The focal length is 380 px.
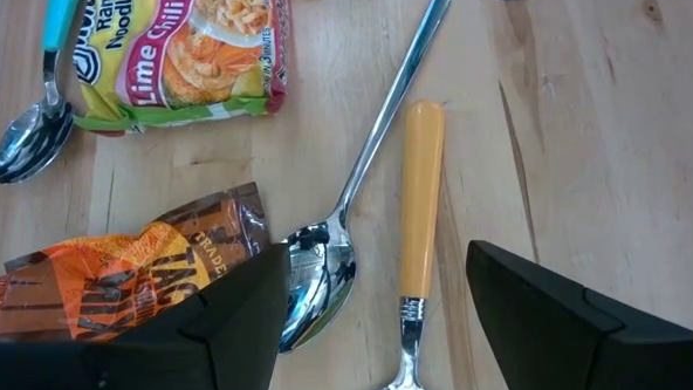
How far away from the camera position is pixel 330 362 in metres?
0.170

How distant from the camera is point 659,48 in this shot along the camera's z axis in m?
0.190

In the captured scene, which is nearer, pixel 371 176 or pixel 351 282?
pixel 351 282

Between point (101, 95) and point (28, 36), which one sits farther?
point (28, 36)

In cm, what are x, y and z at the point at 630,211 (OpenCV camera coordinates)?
(13.0, 0.7, 17.1)

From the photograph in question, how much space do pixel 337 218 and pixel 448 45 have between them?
111mm

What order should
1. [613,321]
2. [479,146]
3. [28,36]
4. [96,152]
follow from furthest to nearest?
1. [28,36]
2. [96,152]
3. [479,146]
4. [613,321]

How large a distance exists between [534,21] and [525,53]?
0.067 feet

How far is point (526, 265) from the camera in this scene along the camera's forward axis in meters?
0.087

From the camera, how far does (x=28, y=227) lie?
206mm

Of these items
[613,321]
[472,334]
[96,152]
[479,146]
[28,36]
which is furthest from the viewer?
[28,36]

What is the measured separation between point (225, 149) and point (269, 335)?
13.9 cm

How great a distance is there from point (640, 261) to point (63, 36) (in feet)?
1.077

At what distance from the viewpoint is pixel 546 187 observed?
179mm

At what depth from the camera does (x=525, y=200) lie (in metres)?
0.178

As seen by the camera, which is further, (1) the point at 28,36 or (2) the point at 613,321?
(1) the point at 28,36

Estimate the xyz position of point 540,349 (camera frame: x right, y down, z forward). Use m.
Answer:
(0.038, 0.030, 0.073)

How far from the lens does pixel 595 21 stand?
19.8 cm

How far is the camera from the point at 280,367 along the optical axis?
0.563ft

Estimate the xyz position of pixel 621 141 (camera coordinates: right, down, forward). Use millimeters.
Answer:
(132, -26, 180)

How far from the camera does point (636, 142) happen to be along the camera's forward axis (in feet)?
0.588
